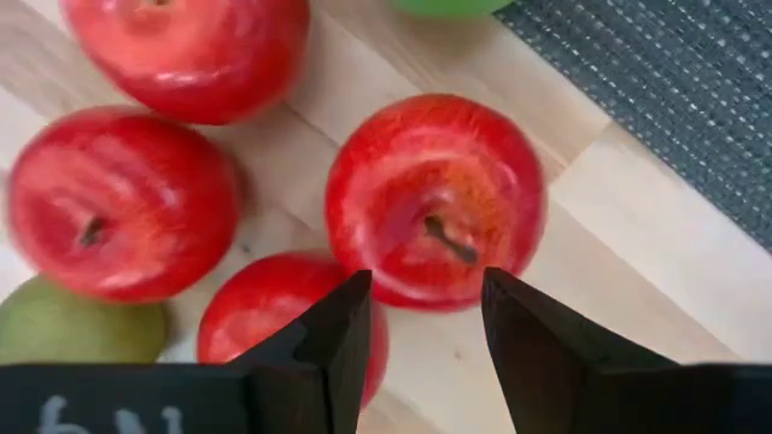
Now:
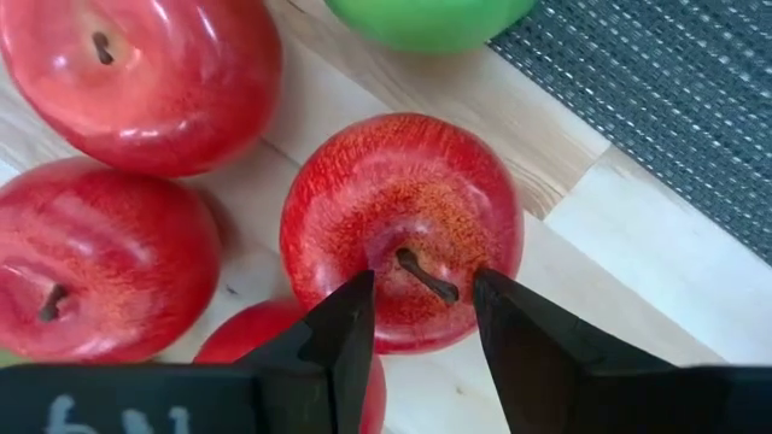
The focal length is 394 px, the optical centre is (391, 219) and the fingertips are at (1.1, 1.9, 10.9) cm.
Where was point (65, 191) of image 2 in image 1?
[106, 131]
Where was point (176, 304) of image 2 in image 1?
[199, 246]
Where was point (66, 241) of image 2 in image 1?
[105, 177]
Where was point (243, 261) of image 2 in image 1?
[258, 217]
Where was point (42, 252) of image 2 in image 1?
[84, 185]
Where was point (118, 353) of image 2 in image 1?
[144, 285]
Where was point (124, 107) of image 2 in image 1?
[164, 52]
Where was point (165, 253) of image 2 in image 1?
[192, 196]
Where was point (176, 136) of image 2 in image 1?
[209, 84]
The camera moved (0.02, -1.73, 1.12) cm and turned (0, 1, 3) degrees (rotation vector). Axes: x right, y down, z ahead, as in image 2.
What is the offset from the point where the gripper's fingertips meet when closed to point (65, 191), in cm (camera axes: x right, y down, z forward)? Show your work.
In image 1: (106, 131)
Lens distortion: small
With the camera's turn undone = (106, 131) rotated by (0, -1, -3) degrees = (91, 145)
Parallax in y = 145 - 191 = -46 px
Pixels from centre = 145 - 219 = -74 px
Depth = (focal length * move down - pixels from centre * move ahead) / parallax = (394 * (-1.73) - (-74) * 1.12) / (-46) = (-681.62 - (-82.88)) / (-46) = -598.74 / (-46) = 13.0 cm
Right of the camera = (x - centre x) * depth / focal length = (65 - 391) * 13.0 / 394 = -10.8 cm
Down from the camera = (y - centre y) * depth / focal length = (191 - 219) * 13.0 / 394 = -0.9 cm
Offset = (right, down, depth) - fingertips = (-10.8, -0.9, 13.0) - (1.1, 1.9, 10.9) = (-11.9, -2.8, 2.1) cm
Between the fingers? no
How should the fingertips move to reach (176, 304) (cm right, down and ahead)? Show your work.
In image 1: (199, 246)
Lens distortion: small
With the camera's turn undone = (199, 246) rotated by (0, -1, -3) degrees = (192, 257)
Parallax in y = 257 - 304 = -47 px
Pixels from centre = 257 - 219 = 38 px
Depth = (focal length * move down - pixels from centre * move ahead) / parallax = (394 * (-1.73) - 38 * 1.12) / (-47) = (-681.62 - 42.56) / (-47) = -724.18 / (-47) = 15.4 cm
Right of the camera = (x - centre x) * depth / focal length = (176 - 391) * 15.4 / 394 = -8.4 cm
Down from the camera = (y - centre y) * depth / focal length = (304 - 219) * 15.4 / 394 = 3.3 cm
Offset = (right, down, depth) - fingertips = (-8.4, 3.3, 15.4) - (1.1, 1.9, 10.9) = (-9.5, 1.4, 4.5) cm
Between the fingers? no
